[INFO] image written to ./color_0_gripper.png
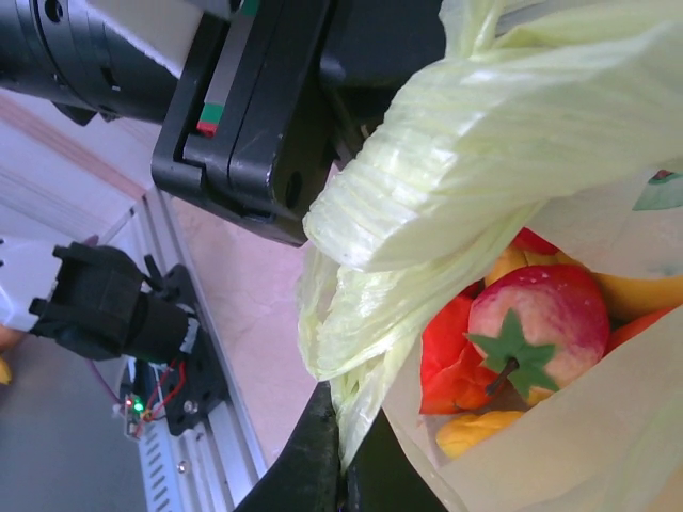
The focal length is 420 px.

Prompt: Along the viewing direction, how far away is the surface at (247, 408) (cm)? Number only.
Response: 36.7

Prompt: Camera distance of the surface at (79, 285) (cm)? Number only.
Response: 34.0

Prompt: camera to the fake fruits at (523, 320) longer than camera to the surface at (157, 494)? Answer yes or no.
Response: No.

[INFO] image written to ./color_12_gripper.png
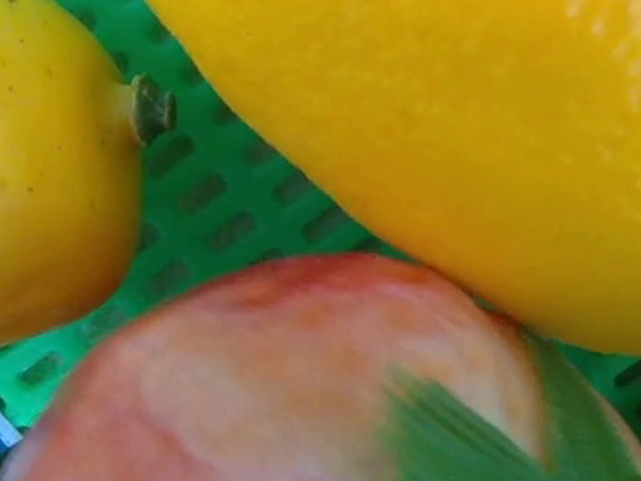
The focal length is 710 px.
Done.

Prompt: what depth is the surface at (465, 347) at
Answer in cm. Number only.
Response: 6.2

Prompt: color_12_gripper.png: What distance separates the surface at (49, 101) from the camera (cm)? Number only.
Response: 7.1

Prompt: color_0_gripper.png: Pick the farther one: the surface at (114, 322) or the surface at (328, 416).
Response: surface at (114, 322)

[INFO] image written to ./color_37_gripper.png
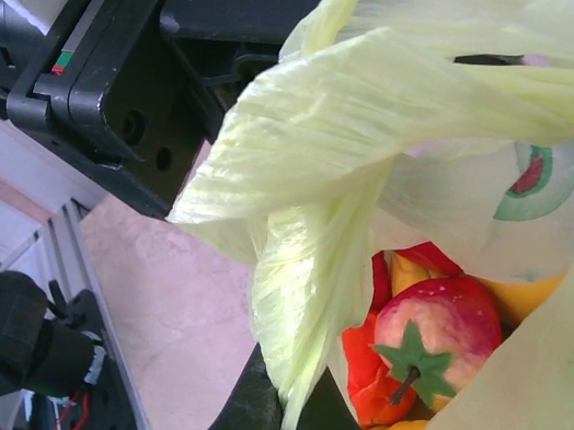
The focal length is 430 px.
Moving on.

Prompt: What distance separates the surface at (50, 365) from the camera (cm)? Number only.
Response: 38.3

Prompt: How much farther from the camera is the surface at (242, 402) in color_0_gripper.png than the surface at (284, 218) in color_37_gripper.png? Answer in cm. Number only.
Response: 28.5

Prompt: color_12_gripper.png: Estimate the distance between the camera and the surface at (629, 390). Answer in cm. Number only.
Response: 10.3

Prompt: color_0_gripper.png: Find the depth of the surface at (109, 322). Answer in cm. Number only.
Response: 34.7

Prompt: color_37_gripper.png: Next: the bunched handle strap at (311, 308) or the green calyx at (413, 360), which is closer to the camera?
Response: bunched handle strap

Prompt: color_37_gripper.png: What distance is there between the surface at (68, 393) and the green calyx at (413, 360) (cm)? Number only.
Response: 34.5

